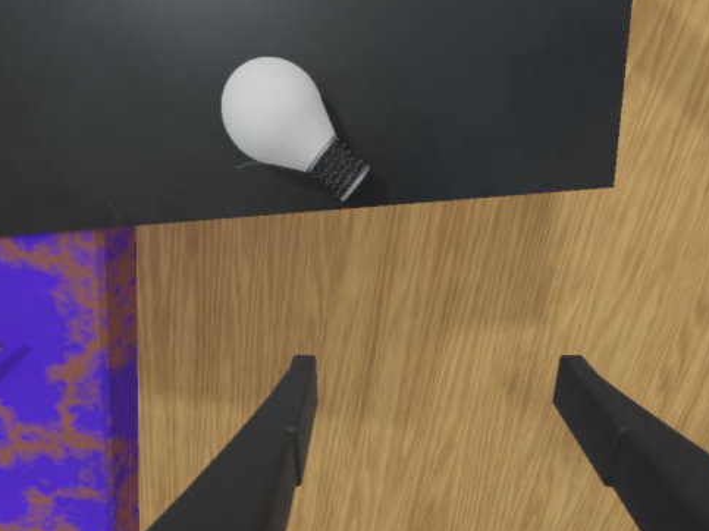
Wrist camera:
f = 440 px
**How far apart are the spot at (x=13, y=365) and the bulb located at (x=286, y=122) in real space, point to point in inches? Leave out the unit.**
5.8

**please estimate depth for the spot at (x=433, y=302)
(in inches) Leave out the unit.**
36.4

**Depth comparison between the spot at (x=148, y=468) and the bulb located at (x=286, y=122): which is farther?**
spot at (x=148, y=468)

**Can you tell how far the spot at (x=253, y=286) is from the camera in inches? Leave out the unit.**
36.3

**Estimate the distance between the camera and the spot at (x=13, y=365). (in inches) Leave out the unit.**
6.9

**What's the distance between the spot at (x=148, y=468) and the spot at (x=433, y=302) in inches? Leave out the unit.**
30.8

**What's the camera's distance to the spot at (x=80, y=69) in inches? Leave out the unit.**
5.6

